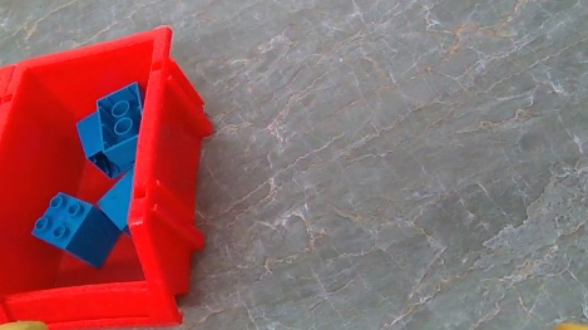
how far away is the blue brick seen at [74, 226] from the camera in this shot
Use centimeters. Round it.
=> Roughly 31cm.
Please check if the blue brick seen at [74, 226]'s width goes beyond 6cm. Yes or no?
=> No.
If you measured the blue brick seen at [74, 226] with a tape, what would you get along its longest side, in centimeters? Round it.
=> Roughly 5cm.
